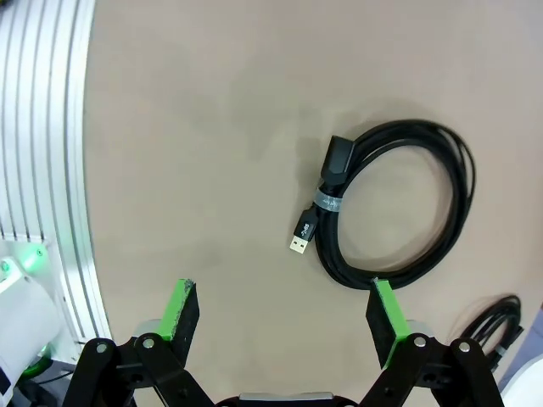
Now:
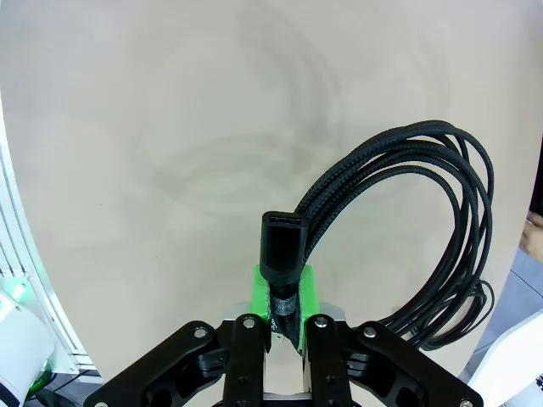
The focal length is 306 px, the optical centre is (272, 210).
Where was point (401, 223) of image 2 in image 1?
[478, 222]
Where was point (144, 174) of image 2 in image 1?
[250, 120]
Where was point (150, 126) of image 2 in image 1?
[268, 70]
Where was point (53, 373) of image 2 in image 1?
[51, 360]
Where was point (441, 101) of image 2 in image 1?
[518, 109]
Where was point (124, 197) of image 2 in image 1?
[219, 143]
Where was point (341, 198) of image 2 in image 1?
moved
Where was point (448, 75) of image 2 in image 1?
[523, 88]
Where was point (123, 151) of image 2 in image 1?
[231, 90]
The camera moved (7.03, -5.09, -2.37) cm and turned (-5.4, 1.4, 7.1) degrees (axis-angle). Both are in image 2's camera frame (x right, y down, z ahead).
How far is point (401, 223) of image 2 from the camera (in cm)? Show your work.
Match in image 1: (478, 222)
Lens distortion: too large to triangulate
Depth by eye ≈ 28.5 cm
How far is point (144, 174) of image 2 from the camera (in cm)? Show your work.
Match in image 1: (250, 120)
Lens distortion: too large to triangulate
Depth by eye ≈ 22.3 cm
